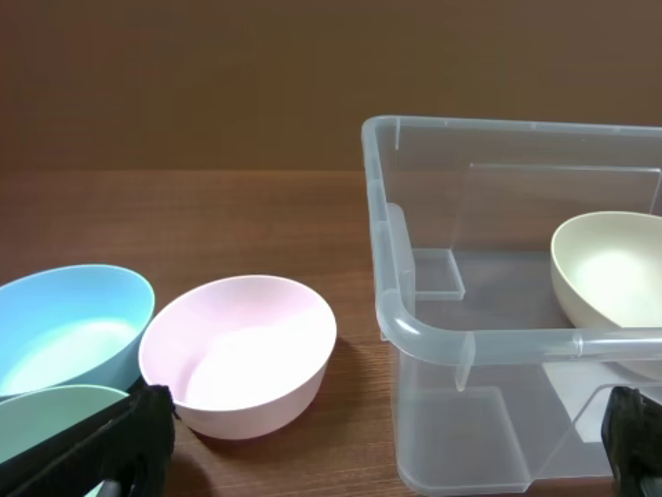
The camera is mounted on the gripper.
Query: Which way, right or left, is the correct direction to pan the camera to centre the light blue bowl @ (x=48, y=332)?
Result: left
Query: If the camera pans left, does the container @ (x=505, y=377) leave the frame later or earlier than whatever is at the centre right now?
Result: earlier
